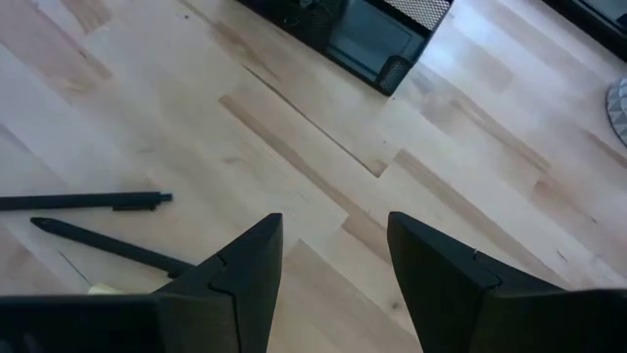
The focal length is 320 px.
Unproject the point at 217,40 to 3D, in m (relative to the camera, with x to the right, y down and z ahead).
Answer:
(-0.092, -0.130, 0.307)

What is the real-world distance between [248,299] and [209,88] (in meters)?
0.260

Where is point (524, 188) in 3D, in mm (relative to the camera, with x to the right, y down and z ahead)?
(214, 13, 318)

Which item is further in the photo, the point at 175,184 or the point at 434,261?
the point at 175,184

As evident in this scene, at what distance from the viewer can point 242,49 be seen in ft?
1.014

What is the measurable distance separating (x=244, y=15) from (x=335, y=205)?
214 millimetres

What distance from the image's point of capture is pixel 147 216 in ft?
0.802

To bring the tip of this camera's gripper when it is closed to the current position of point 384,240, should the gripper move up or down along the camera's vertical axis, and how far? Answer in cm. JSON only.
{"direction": "down", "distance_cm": 3.7}

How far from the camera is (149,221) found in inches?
9.59

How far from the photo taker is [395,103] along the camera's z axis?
0.321m

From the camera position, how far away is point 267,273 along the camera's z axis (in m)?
0.081

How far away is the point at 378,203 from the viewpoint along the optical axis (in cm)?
28.3

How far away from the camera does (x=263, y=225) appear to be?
9.3 centimetres

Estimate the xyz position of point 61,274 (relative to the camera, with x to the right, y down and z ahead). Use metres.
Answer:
(-0.176, 0.069, 0.221)

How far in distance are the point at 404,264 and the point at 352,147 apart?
0.687ft

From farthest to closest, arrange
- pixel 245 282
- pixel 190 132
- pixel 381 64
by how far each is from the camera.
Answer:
pixel 381 64
pixel 190 132
pixel 245 282

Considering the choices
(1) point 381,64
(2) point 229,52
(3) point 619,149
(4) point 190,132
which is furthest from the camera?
(3) point 619,149

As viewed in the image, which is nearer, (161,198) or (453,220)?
(161,198)

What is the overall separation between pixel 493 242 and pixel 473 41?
0.763 feet

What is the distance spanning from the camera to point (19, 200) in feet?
0.753

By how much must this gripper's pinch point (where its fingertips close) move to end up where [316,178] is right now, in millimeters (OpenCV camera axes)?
(-6, -15, 170)

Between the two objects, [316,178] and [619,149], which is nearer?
[316,178]

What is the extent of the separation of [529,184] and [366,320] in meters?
0.218

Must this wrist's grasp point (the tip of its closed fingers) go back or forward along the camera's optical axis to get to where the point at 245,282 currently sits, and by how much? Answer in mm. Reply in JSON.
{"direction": "back", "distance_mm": 47}

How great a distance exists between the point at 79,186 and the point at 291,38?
231mm

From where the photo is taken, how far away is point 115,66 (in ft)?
0.918

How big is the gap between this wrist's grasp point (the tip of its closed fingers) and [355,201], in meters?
0.173
